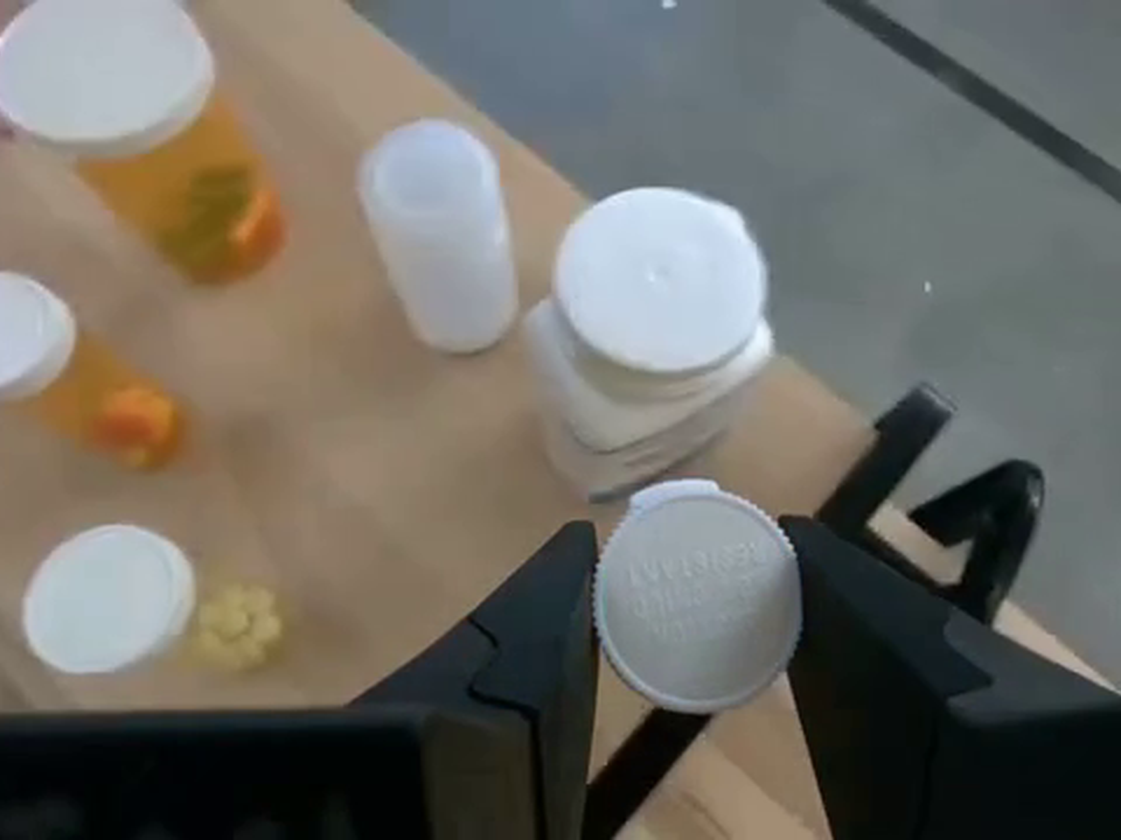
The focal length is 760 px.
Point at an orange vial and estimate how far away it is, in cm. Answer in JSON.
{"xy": [101, 80], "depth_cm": 16.7}
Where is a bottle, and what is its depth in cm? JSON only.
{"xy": [3, 348], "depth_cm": 14.9}
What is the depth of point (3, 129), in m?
0.23
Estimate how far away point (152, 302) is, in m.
0.22
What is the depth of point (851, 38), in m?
1.63
